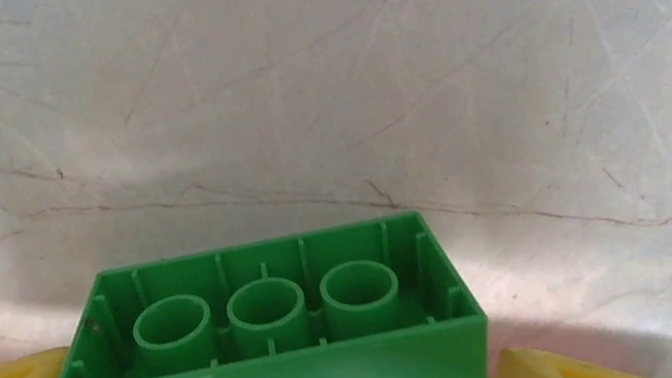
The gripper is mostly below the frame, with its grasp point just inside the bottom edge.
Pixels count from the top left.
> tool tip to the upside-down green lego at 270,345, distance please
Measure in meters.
~0.017 meters.
